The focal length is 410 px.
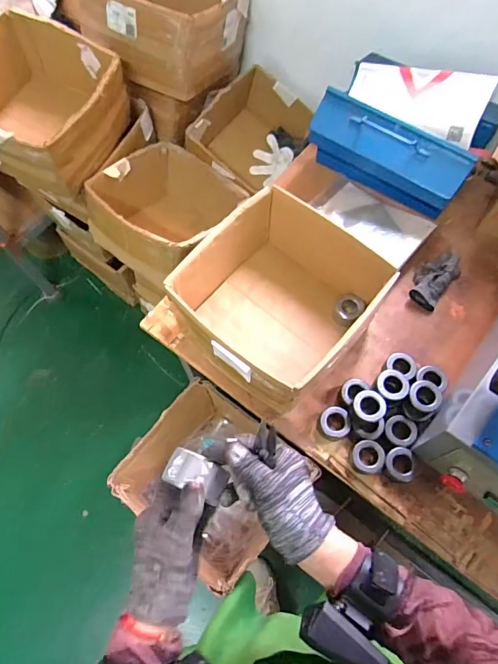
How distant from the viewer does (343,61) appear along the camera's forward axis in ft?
3.42

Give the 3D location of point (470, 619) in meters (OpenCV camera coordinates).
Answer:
(0.179, 0.233, 0.324)

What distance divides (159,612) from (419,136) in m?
0.92

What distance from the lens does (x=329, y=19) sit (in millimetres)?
1025

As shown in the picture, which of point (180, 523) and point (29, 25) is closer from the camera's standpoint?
point (180, 523)

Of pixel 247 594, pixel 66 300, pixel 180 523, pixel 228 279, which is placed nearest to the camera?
pixel 180 523

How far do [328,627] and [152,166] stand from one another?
116.3 cm

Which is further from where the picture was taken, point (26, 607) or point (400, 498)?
point (26, 607)

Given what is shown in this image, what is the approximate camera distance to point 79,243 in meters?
1.32

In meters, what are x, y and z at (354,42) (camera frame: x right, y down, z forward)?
(0.242, -0.666, 1.011)

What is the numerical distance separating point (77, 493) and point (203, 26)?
1407mm

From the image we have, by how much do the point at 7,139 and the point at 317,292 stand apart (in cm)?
74.1

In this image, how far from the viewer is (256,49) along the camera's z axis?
1.19 metres

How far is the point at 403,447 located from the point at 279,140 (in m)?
0.98

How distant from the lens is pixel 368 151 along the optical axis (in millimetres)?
918

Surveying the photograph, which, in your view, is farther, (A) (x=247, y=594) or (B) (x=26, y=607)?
(B) (x=26, y=607)

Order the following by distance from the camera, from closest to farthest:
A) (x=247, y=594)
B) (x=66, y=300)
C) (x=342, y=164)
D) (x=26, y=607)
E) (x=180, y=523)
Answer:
1. (x=180, y=523)
2. (x=247, y=594)
3. (x=342, y=164)
4. (x=26, y=607)
5. (x=66, y=300)

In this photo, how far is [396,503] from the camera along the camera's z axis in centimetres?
76.1

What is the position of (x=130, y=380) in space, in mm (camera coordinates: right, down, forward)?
(-445, 183, 1507)

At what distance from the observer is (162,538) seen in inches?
13.83

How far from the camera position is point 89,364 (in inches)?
60.13

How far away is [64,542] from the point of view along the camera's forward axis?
132.3 cm

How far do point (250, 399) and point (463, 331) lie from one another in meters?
0.47
